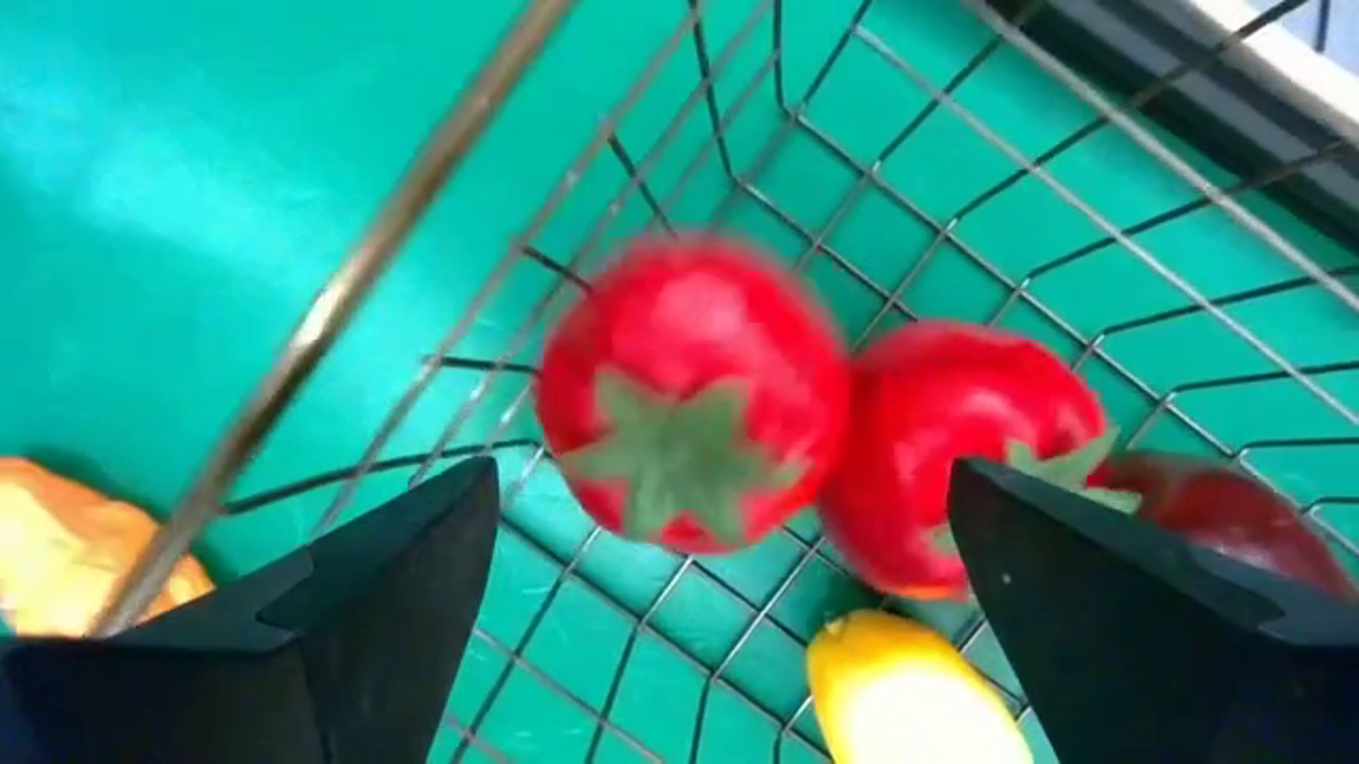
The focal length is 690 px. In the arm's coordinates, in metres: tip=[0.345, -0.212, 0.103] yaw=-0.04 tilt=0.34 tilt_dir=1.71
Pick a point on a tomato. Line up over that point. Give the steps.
Tomato: at (691, 400)
Spot straight below the gripper: (741, 475)
Error right in the picture ≈ -0.010 m
Error up in the picture ≈ 0.014 m
Picture right, in the arm's axes = (cos(yaw), sin(yaw)) = (cos(-0.04), sin(-0.04)) = (0.999, -0.040)
Picture up, in the arm's axes = (-sin(yaw), cos(yaw)) = (0.040, 0.999)
Move = error right · picture right + error up · picture up = -0.010 · (0.999, -0.040) + 0.014 · (0.040, 0.999) = (-0.009, 0.014) m
Goal = tip + move = (0.345, -0.212) + (-0.009, 0.014) = (0.336, -0.198) m
Length of the move = √((-0.009)² + 0.014²) = 0.017 m
Lined up before the move (within 0.02 m)? 0.017 < 0.02, so yes
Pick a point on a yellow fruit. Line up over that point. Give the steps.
Yellow fruit: at (907, 707)
Spot straight below the gripper: (741, 475)
Error right in the picture ≈ 0.044 m
Error up in the picture ≈ -0.066 m
Picture right, in the arm's axes = (cos(yaw), sin(yaw)) = (cos(-0.04), sin(-0.04)) = (0.999, -0.040)
Picture up, in the arm's axes = (-sin(yaw), cos(yaw)) = (0.040, 0.999)
Move = error right · picture right + error up · picture up = 0.044 · (0.999, -0.040) + (-0.066) · (0.040, 0.999) = (0.041, -0.068) m
Goal = tip + move = (0.345, -0.212) + (0.041, -0.068) = (0.386, -0.280) m
Length of the move = √(0.041² + (-0.068)²) = 0.079 m
Lined up before the move (within 0.02 m)? 0.079 ≥ 0.02, so no
